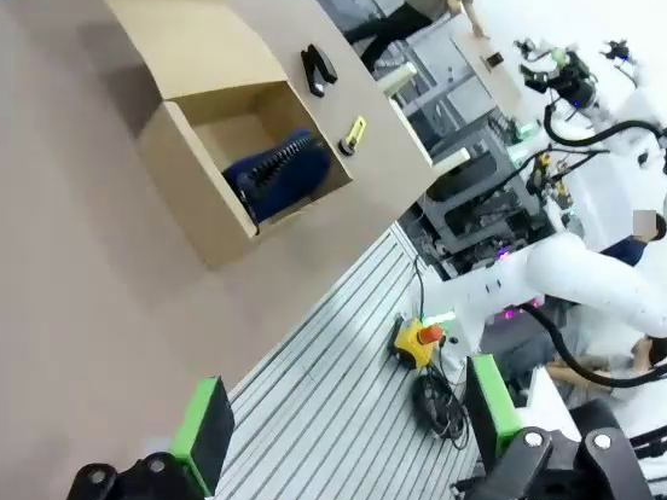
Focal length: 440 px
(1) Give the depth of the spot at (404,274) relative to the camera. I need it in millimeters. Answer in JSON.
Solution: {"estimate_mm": 1019}
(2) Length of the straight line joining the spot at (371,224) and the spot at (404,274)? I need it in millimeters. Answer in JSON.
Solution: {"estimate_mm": 275}
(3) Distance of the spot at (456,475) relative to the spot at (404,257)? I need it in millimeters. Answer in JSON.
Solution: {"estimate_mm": 533}
